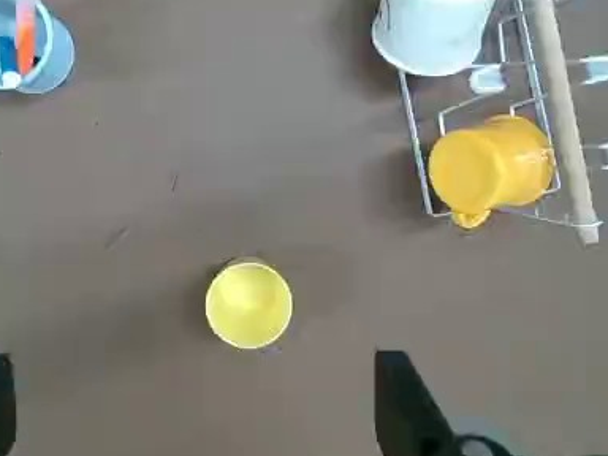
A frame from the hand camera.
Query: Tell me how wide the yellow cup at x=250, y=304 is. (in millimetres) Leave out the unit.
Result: 78
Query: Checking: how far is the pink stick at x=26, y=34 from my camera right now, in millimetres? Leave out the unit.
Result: 531
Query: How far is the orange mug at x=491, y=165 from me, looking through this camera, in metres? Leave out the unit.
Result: 0.458
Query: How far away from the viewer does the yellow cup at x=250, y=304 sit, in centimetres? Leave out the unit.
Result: 58.0
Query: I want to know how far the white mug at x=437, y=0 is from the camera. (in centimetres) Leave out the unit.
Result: 45.7
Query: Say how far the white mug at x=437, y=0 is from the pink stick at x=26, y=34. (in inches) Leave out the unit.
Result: 13.4
